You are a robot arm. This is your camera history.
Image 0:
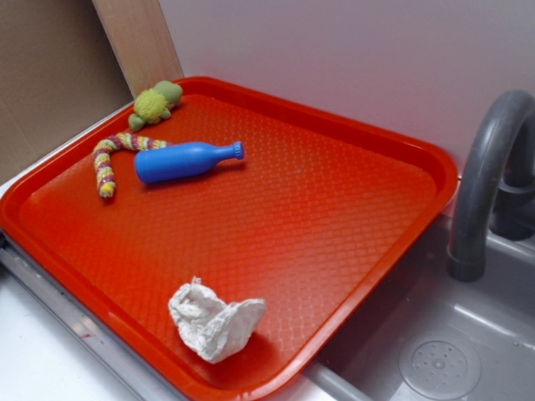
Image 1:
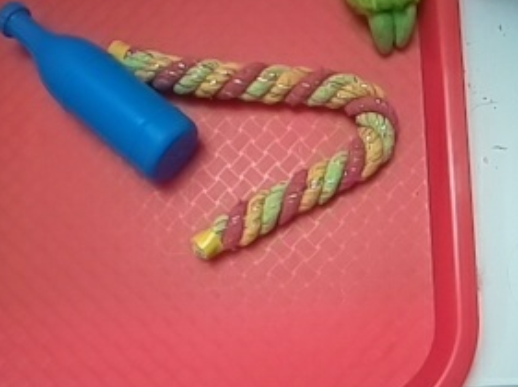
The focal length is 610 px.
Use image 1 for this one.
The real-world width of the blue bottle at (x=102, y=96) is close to 3.1 cm.
